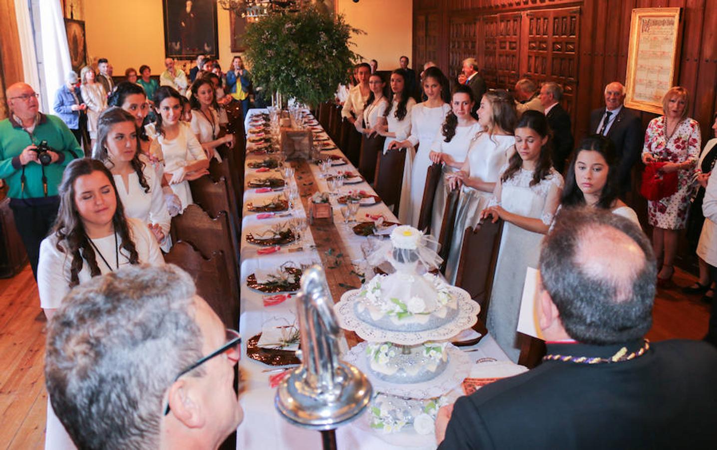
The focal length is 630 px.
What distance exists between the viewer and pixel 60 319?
1.13m

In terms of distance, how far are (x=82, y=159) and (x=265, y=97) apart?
4.51m

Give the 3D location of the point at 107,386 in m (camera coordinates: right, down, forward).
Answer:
(-0.43, 0.28, 1.08)

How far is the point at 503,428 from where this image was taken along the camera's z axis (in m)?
1.29

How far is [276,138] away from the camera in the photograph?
7.74 meters

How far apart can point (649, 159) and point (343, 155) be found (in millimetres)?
3034

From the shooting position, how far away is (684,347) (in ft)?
4.75

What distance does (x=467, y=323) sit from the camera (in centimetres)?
197

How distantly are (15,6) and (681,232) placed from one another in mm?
8193

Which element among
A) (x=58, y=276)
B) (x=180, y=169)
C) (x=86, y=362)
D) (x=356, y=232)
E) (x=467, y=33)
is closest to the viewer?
(x=86, y=362)

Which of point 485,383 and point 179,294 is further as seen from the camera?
point 485,383

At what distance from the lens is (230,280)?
2.91 meters

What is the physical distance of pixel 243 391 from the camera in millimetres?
2197

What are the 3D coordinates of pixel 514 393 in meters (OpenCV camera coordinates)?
(0.33, 0.35, 1.32)

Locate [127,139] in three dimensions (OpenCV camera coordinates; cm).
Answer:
(-133, -49, 359)

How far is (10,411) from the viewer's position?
369cm

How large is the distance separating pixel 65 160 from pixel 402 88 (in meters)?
3.60

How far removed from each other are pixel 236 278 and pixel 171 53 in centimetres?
1633

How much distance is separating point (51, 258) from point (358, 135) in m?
5.65

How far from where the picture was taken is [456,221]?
15.0 feet

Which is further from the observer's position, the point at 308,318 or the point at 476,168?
the point at 476,168

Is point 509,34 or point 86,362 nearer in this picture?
point 86,362

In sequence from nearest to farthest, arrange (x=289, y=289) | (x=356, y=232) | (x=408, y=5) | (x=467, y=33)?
(x=289, y=289) → (x=356, y=232) → (x=467, y=33) → (x=408, y=5)
